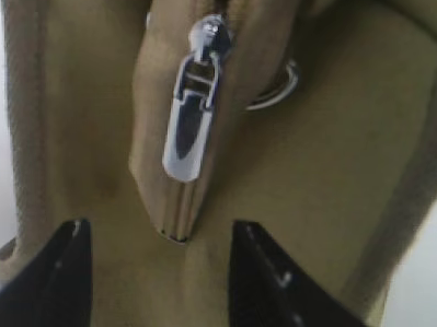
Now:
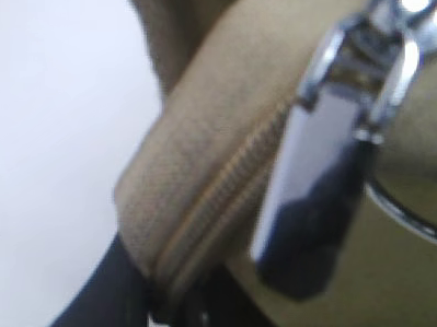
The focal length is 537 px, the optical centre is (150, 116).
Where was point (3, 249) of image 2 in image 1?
out of view
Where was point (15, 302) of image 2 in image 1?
out of view
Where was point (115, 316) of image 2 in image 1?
on the gripper
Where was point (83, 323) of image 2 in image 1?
on the gripper
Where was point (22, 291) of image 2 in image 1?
out of view
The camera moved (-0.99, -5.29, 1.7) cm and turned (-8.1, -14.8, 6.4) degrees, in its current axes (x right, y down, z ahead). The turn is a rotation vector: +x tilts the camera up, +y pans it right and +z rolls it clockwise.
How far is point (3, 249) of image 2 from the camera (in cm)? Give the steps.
In image 1: out of view, so can't triangulate
Depth by eye ~ 26.6 cm
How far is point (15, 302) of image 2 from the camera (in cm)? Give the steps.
In image 1: out of view, so can't triangulate
Depth by eye ~ 24.6 cm
